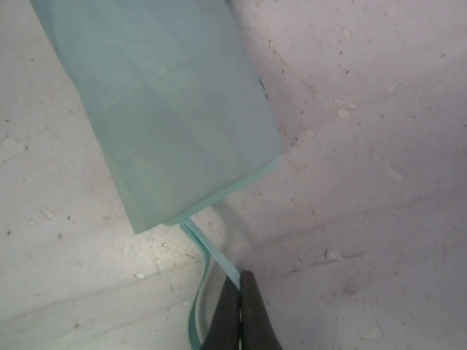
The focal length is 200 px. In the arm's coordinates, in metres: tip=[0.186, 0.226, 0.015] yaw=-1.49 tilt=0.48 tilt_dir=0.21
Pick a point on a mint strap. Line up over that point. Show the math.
Mint strap: pixel (222, 257)
Going straight down, the gripper lands at: (240, 281)
Offset right in the image ≈ -0.009 m
Offset up in the image ≈ 0.012 m
Image right, in the arm's axes = (cos(yaw), sin(yaw)) = (cos(-1.49), sin(-1.49)) = (0.081, -0.997)
Image up, in the arm's axes = (-sin(yaw), cos(yaw)) = (0.997, 0.081)
Move = offset right × image right + offset up × image up = -0.009 × (0.081, -0.997) + 0.012 × (0.997, 0.081) = (0.011, 0.010) m
New position = tip + move = (0.186, 0.226) + (0.011, 0.010) = (0.197, 0.236) m
Length of the move = √(0.011² + 0.010²) = 0.015 m
Lined up before the move (within 0.02 m)? 0.015 < 0.02, so yes
